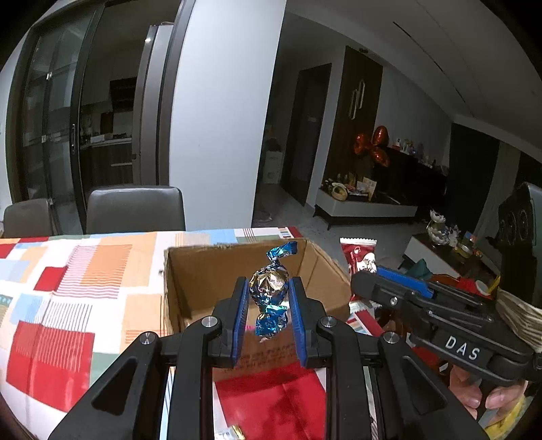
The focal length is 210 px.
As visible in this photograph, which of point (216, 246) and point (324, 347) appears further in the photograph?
point (216, 246)

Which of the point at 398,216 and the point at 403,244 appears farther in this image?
the point at 398,216

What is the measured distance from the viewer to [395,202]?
106.15 inches

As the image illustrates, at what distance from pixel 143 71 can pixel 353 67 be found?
226.4 cm

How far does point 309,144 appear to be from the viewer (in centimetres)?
279.1

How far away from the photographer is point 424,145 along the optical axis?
2732mm

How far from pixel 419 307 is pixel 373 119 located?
2.927 meters

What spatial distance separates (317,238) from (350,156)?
117.6 cm

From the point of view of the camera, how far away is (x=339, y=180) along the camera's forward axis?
8.283 ft

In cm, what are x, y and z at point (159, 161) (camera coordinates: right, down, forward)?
(-68.1, -42.9, 112.8)

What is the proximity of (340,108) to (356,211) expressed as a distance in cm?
127.7

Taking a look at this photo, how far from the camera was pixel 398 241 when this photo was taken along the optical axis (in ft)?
8.022

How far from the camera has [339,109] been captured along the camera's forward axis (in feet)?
6.749

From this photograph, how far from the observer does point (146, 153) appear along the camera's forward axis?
1.202m

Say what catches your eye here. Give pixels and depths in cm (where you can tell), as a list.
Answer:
- colourful patchwork cloth (68, 281)
- blue foil-wrapped candy (269, 288): 11.4 cm
- open cardboard box (203, 281): 31.6 cm

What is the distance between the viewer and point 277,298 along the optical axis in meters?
0.112

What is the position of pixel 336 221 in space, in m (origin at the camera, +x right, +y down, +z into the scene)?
(0.885, -0.107, 2.603)
